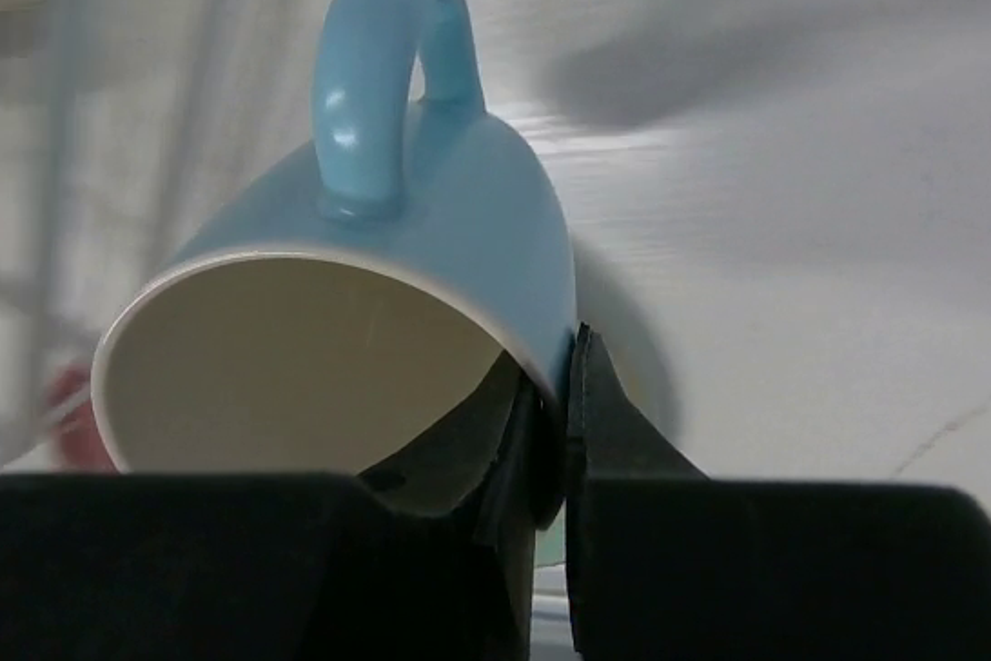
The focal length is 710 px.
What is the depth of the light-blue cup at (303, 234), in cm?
14.1
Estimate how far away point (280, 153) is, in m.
0.309
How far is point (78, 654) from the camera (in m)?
0.029
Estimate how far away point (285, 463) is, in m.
0.149
